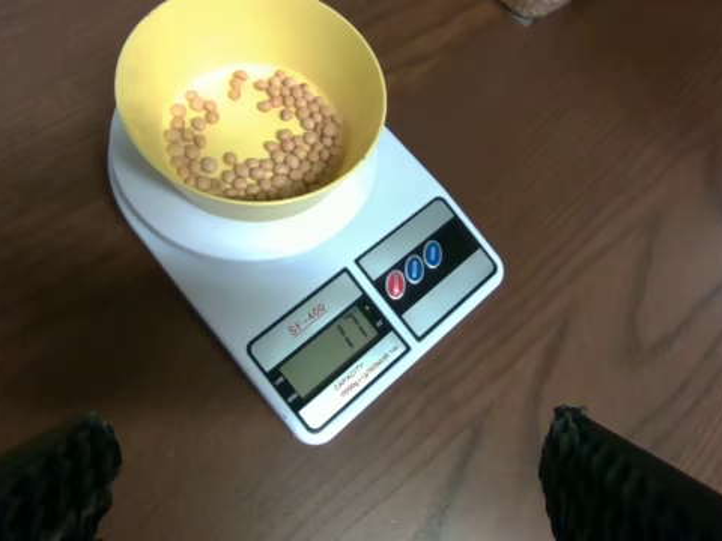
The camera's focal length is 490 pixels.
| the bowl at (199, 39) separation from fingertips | 220 millimeters |
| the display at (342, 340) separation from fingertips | 156 millimeters |
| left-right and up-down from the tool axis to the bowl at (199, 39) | left 68 millimeters, up 69 millimeters |
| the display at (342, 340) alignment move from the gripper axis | right 4 millimeters, down 70 millimeters |
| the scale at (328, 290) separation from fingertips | 162 millimeters |
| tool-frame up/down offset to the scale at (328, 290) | down 49 millimeters |
